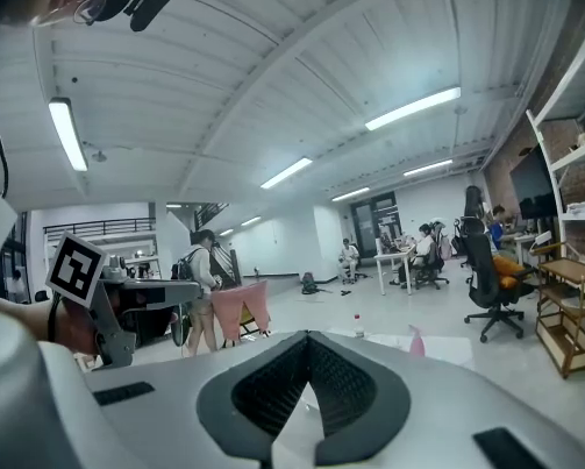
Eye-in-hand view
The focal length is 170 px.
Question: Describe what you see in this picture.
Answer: A wide-angle view from a gripper shows a bright, open workspace with a pale floor, several people, desks, office chairs and long ceiling lights.

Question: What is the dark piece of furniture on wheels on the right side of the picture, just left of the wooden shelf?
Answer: A black office chair

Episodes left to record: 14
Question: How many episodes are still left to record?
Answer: There are 14 episodes left to record.

Question: Checking: how far is the table near (446, 353) from my camera right now?
Answer: approximately 60 cm

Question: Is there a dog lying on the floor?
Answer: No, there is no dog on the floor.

